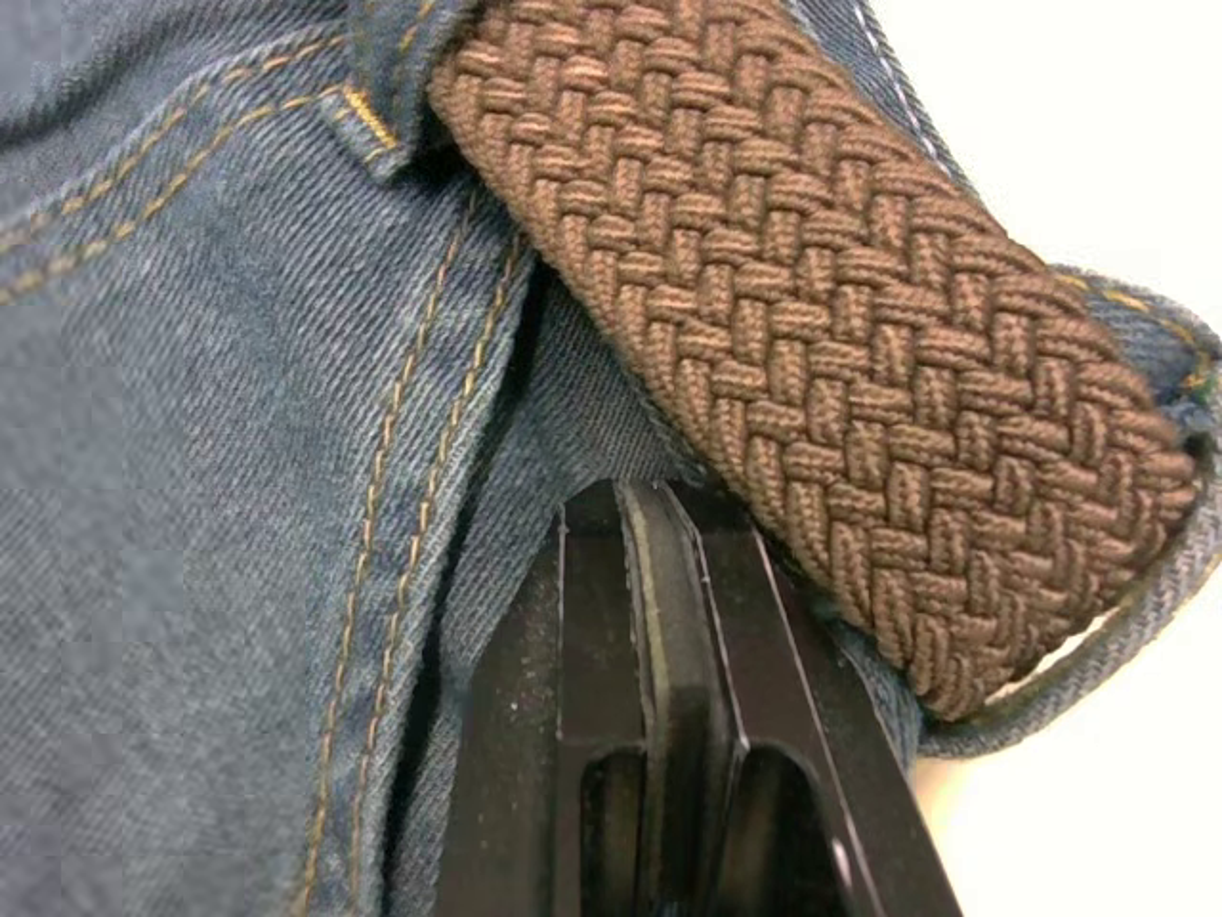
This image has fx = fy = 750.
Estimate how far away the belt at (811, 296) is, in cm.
7.2
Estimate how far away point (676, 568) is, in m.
0.068
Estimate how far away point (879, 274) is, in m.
0.071
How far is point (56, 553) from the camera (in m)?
0.090
